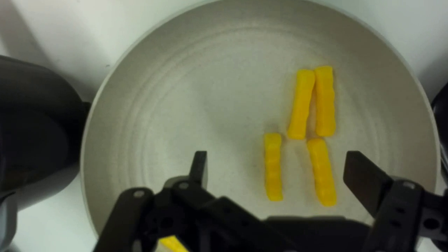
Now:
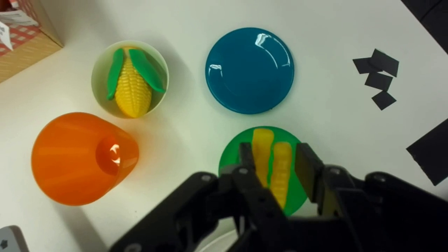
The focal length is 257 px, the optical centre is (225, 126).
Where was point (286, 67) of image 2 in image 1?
out of view
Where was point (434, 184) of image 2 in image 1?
out of view
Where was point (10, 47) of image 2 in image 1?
out of view
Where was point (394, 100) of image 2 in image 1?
out of view
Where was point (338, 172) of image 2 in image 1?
on the gripper
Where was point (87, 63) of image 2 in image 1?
out of view
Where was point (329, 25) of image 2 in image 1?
out of view
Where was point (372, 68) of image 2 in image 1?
out of view
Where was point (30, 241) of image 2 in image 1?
out of view
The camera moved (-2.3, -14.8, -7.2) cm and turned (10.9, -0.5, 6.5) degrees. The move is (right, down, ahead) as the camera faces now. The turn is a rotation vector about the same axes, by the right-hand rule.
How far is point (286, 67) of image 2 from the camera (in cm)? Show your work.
In image 1: out of view, so can't triangulate
Depth ≈ 28.1 cm
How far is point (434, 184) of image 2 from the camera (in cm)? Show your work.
In image 1: out of view, so can't triangulate
Depth ≈ 27.6 cm
